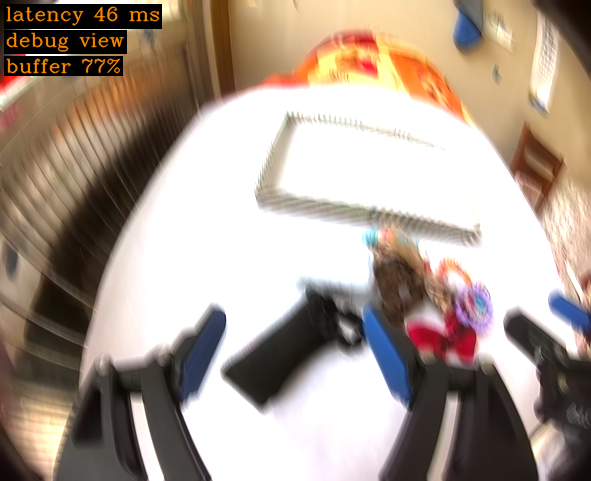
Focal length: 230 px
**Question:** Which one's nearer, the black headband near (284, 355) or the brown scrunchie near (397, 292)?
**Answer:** Of the black headband near (284, 355) and the brown scrunchie near (397, 292), the shallower in depth is the black headband.

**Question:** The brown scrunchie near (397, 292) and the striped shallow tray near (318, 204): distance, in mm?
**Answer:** Going straight from the brown scrunchie near (397, 292) to the striped shallow tray near (318, 204) covers 138 mm.

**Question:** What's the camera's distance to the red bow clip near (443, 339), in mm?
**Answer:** From the lens, the red bow clip near (443, 339) is about 188 mm away.

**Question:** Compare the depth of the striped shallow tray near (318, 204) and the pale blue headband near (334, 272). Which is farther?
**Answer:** Between the striped shallow tray near (318, 204) and the pale blue headband near (334, 272), the greater distance from the camera belongs to the striped shallow tray.

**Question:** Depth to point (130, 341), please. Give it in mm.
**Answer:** In camera coordinates, point (130, 341) has a depth of 193 mm.

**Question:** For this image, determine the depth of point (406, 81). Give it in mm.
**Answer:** In this image, the depth of point (406, 81) is roughly 459 mm.

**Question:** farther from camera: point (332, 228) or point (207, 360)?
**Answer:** As for point (332, 228) and point (207, 360), the farther away is point (332, 228).

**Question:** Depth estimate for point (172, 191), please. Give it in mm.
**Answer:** The depth at point (172, 191) is 315 mm.

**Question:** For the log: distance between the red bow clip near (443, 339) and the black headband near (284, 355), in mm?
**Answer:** Straight-line distance, the red bow clip near (443, 339) to the black headband near (284, 355): 166 mm.

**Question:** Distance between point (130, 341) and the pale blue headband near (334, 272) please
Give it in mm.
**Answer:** A straight line from point (130, 341) to the pale blue headband near (334, 272) would be 241 mm long.

